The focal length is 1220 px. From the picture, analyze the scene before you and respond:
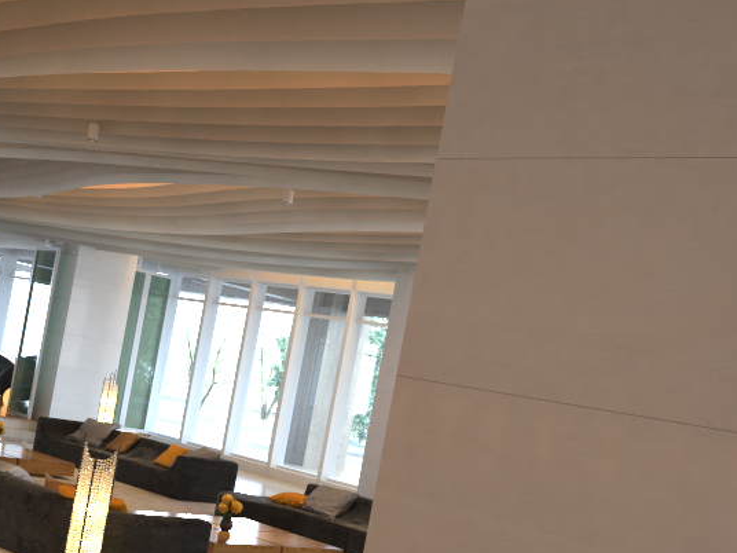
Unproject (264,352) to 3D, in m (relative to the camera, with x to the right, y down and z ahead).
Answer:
(-1.92, 1.42, 22.80)

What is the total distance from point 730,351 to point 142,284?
880 inches

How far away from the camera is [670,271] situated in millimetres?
2883

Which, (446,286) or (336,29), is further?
(336,29)

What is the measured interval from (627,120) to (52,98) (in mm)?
8540

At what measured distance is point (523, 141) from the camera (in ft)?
10.8

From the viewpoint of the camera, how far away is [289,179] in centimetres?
1078

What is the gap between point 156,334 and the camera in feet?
81.1

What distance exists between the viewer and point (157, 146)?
35.0ft

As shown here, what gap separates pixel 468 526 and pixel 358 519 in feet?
36.2

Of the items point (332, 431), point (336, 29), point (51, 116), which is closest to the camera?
point (336, 29)

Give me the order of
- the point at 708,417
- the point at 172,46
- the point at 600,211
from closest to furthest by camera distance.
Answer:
the point at 708,417 < the point at 600,211 < the point at 172,46

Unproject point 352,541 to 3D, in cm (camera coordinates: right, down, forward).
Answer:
(-18, 288, 1313)

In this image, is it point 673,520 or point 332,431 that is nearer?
point 673,520

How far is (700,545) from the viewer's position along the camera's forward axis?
2.67m

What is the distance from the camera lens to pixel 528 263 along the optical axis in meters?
3.20

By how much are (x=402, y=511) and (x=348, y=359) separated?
696 inches

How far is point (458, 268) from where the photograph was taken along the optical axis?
3.38m

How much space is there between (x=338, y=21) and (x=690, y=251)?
4.02 m

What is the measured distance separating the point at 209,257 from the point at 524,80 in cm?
1713

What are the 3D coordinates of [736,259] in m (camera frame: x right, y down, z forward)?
(0.84, -0.04, 2.76)

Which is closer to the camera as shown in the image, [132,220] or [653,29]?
[653,29]

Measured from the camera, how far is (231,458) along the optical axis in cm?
2255
